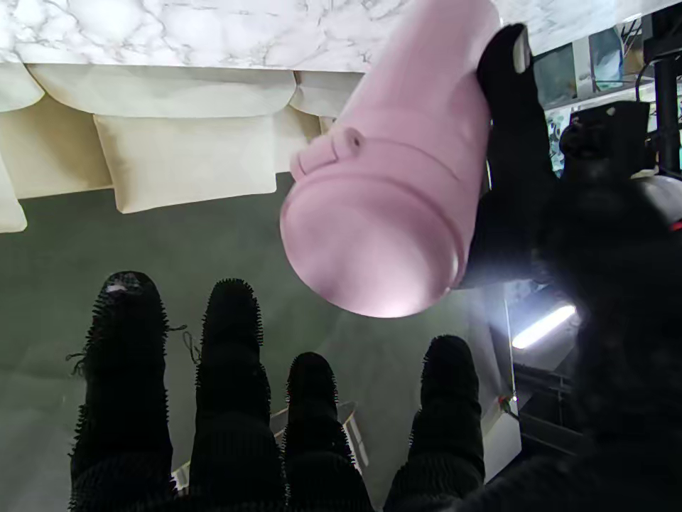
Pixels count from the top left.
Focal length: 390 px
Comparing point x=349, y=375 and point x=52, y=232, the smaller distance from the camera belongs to point x=52, y=232.
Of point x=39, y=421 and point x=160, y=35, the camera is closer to point x=160, y=35.
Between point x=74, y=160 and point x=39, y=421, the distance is 359 millimeters.
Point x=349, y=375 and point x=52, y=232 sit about 654 millimeters from each other.
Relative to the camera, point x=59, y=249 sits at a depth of 514 millimeters.
